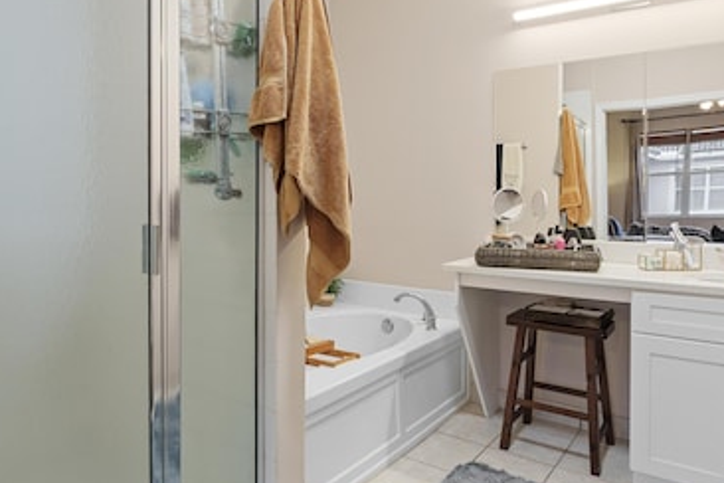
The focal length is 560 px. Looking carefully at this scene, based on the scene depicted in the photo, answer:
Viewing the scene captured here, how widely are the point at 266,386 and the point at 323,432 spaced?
46cm

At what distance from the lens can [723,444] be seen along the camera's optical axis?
1.96 meters

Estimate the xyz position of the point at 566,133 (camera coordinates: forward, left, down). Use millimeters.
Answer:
(2706, -1017, -538)

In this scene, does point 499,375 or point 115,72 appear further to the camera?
point 499,375

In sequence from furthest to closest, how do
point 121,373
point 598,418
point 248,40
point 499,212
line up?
point 499,212 > point 598,418 > point 248,40 > point 121,373

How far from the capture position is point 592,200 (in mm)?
2671

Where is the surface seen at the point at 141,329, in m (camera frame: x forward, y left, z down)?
(1.44, 0.55, 0.22)

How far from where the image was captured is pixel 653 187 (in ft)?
8.31

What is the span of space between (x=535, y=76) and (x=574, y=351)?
140cm

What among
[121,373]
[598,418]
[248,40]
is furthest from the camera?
[598,418]

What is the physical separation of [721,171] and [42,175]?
8.35 feet

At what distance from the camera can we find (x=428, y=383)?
2737mm

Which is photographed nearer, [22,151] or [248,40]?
[22,151]

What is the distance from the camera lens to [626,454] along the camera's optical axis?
2496 millimetres

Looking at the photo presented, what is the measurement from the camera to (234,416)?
1695 millimetres

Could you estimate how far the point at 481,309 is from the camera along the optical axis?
2868mm

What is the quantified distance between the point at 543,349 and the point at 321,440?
1363mm

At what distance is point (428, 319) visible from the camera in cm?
292

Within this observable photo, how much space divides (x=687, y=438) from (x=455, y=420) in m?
1.12

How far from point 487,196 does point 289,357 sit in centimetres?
163

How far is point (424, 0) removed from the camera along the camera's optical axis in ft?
10.2

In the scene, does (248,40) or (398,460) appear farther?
(398,460)

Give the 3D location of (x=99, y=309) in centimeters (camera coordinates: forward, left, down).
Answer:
(136, 62, 16)
